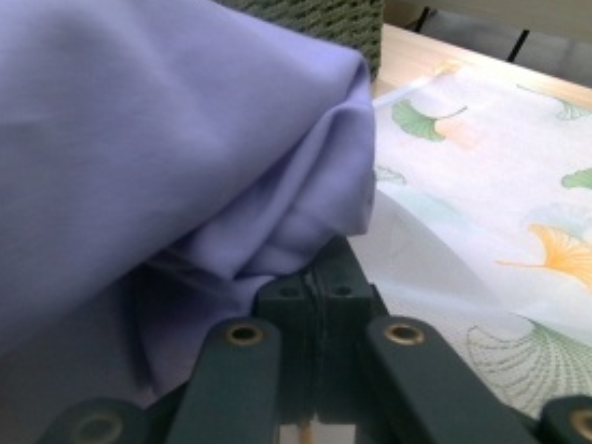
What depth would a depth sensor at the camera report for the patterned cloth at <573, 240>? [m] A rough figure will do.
0.28
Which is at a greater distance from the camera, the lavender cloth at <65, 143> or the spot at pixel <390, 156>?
spot at pixel <390, 156>
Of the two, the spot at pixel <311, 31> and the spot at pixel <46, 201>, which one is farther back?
spot at pixel <311, 31>
